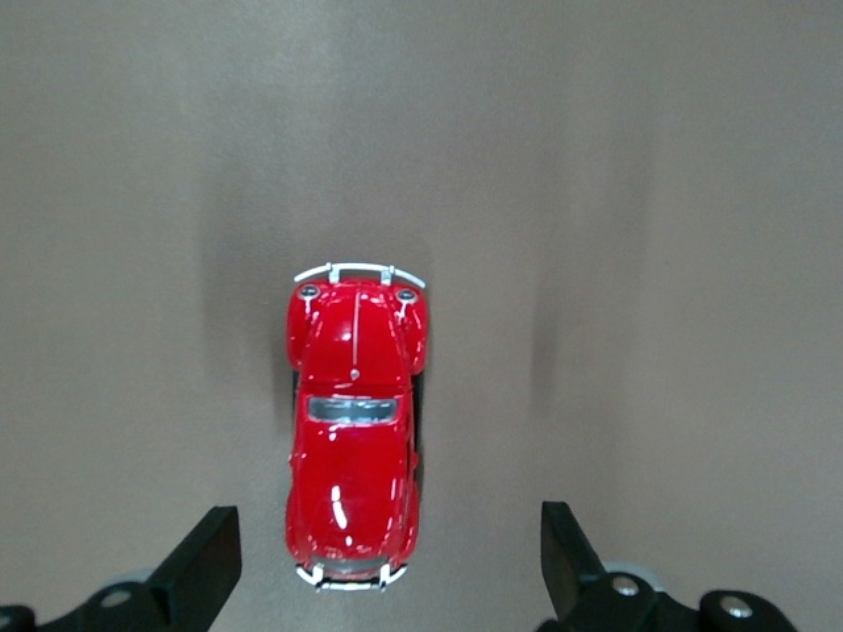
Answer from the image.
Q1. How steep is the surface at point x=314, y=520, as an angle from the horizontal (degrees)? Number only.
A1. 17

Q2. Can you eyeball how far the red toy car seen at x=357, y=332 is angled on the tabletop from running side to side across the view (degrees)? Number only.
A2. 88

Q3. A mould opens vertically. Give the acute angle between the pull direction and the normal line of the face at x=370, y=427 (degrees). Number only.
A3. 11

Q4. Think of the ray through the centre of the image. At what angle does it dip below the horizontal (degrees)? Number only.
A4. 81

